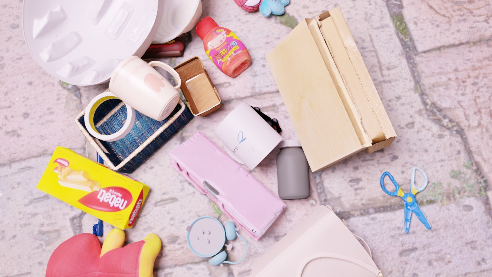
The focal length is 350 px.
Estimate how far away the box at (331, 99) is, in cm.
63.8
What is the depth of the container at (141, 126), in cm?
71.4
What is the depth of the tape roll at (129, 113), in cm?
67.1
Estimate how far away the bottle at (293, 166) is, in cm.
66.3
